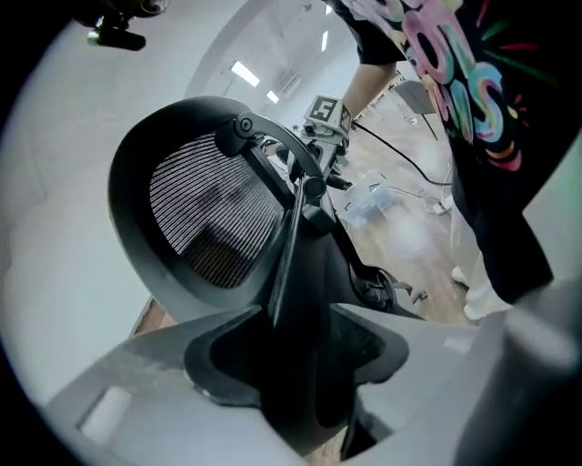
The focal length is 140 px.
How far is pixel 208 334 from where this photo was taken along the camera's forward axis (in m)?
0.04

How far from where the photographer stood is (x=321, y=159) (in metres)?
0.27

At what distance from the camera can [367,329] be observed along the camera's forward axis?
5.3 cm

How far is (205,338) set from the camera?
4.2cm

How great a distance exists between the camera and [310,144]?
11.09 inches

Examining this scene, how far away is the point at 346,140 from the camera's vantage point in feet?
0.87

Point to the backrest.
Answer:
[215,214]

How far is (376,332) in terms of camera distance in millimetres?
49

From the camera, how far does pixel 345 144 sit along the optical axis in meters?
0.27
